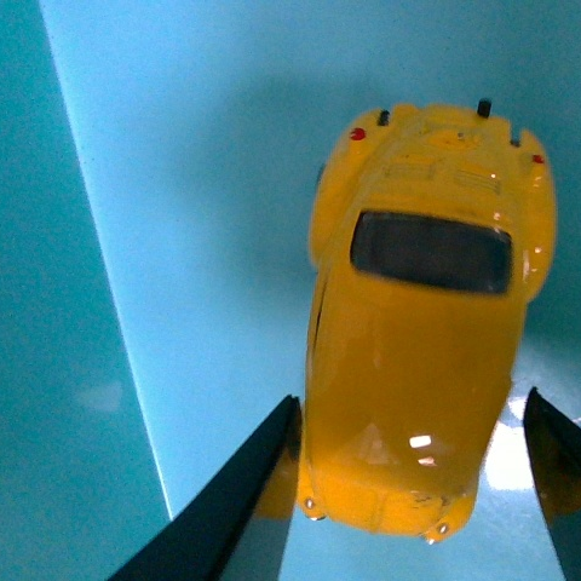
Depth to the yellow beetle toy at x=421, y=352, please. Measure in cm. That's 8.1 centimetres.
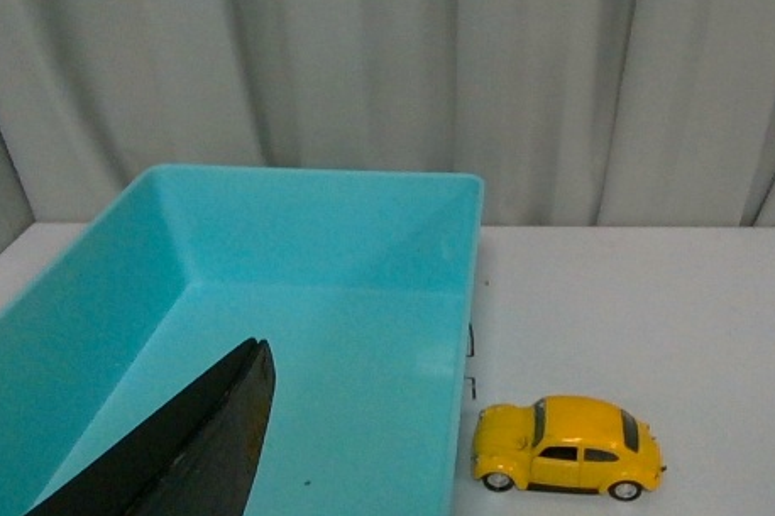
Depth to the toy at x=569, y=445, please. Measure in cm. That's 36.0 centimetres.
